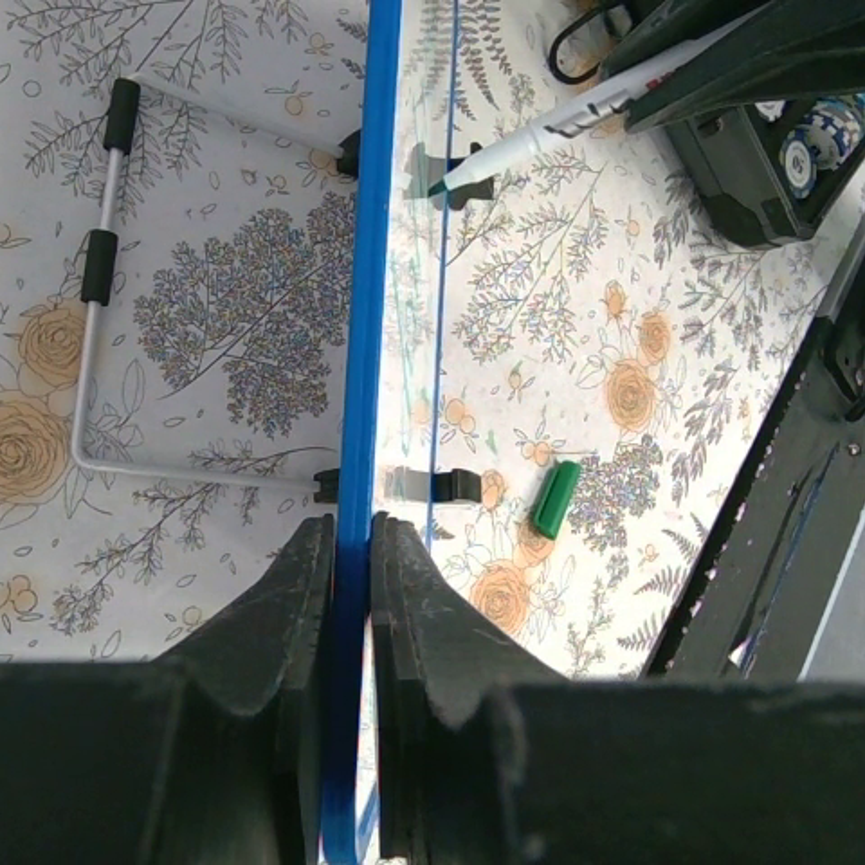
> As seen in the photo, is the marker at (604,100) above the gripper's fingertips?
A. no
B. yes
B
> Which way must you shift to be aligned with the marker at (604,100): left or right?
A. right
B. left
A
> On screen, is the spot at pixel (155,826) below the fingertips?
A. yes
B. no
A
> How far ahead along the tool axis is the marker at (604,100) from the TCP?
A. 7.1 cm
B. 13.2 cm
B
